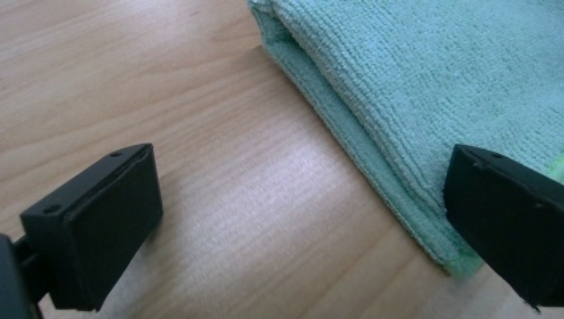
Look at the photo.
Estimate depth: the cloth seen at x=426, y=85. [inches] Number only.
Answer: 3.5
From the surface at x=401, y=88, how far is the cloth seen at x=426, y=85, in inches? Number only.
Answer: 0.4
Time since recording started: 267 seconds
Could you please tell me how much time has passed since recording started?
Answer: 267 seconds
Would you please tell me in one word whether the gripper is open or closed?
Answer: Open
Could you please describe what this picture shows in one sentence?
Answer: A folded blue-green cloth lies on a wood-grain surface, with two black gripper fingers visible at the left and right edges of the view.
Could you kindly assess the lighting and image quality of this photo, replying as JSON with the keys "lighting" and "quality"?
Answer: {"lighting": "soft, with a pale sheen on the surface", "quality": "slightly soft and grainy, but clear enough to make out the scene"}
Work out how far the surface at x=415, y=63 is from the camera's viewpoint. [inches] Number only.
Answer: 3.6
